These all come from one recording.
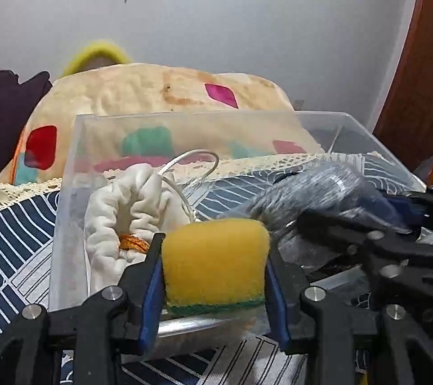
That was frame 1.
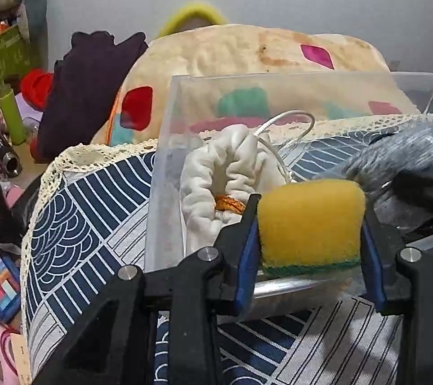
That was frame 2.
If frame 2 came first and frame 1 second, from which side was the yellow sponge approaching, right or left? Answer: Right
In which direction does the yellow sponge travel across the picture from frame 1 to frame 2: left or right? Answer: Right
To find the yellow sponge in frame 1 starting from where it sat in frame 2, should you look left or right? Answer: Left
